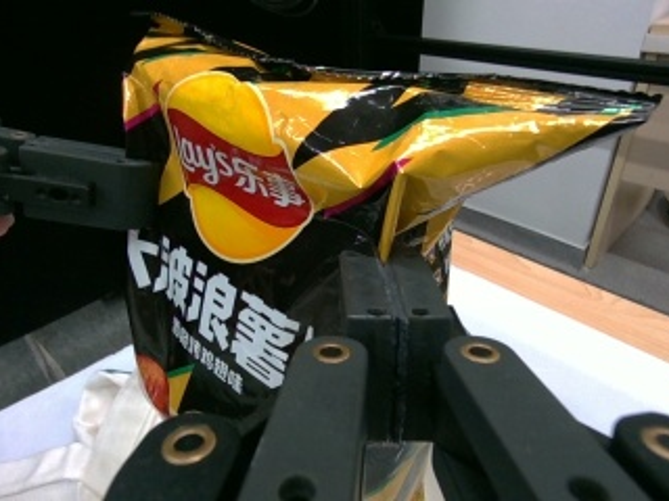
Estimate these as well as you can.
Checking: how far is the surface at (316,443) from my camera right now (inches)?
2.0in
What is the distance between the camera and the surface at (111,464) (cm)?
28.9cm
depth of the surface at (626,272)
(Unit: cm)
143.6cm
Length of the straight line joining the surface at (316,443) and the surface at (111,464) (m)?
0.298m
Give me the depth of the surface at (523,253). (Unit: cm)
158.5cm
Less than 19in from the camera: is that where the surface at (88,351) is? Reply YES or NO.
NO
